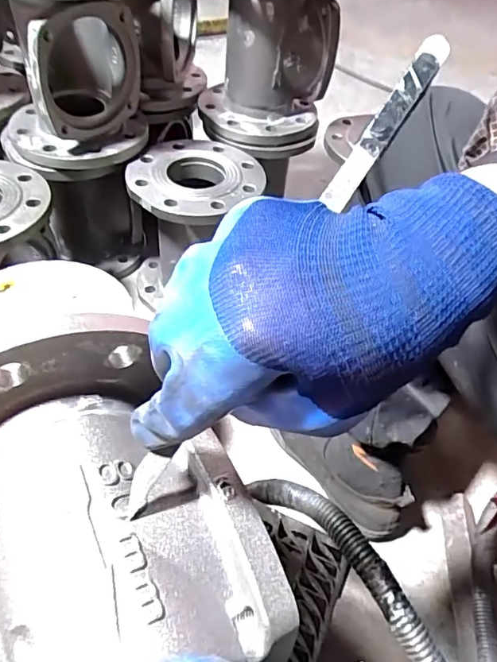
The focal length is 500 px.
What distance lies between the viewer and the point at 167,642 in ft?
0.68

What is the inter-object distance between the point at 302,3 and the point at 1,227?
1.622 ft

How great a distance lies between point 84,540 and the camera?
8.99 inches

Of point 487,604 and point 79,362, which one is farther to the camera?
point 487,604

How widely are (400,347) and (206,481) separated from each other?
5.35 inches

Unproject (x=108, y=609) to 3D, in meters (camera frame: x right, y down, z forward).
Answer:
(-0.059, 0.118, 0.212)

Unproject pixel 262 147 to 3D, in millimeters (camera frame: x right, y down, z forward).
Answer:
(22, -289, 782)

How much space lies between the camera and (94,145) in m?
0.68

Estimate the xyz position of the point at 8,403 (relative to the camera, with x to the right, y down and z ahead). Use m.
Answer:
(-0.131, 0.039, 0.271)

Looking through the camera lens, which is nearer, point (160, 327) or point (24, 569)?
point (160, 327)

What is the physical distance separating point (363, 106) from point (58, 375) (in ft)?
4.89

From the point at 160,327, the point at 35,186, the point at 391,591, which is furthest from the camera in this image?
the point at 35,186

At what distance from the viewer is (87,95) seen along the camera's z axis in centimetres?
72.2

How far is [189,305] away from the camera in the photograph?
0.19 meters

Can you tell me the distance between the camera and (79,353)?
0.897ft

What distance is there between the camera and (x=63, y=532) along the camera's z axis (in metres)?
0.23

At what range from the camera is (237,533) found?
244 millimetres

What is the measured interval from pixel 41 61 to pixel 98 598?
0.59 metres

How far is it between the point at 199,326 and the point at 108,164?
1.909ft

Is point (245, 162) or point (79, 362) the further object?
point (245, 162)

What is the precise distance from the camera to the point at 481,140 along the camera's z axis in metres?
0.24

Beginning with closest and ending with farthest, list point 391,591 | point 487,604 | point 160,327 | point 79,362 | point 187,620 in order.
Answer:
point 160,327
point 187,620
point 79,362
point 391,591
point 487,604
